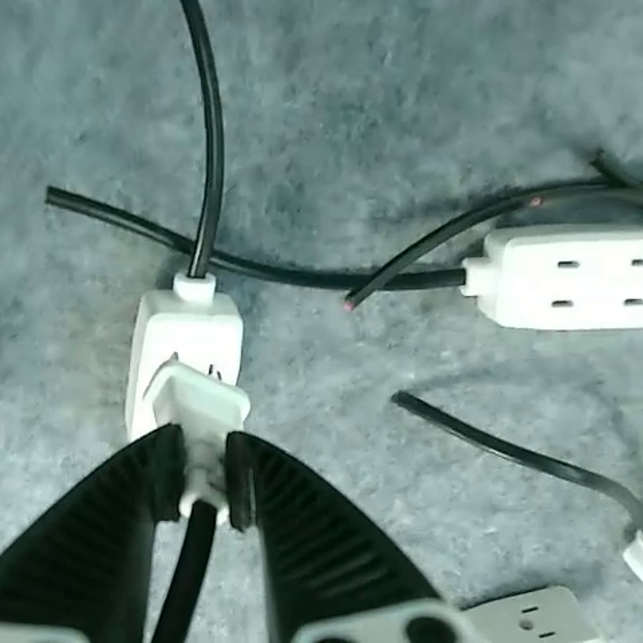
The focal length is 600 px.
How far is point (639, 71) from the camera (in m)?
0.173
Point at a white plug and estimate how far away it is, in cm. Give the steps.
Location: (543, 277)
Edges: (561, 225), (561, 330)
Apparent size = 330 - 225 = 105 px
Physical size ≈ 3.2 cm
Distance = focal length * physical size / apparent size = 600 * 3.2 / 105 = 18.3 cm
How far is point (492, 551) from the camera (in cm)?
24.4
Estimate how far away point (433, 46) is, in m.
0.165
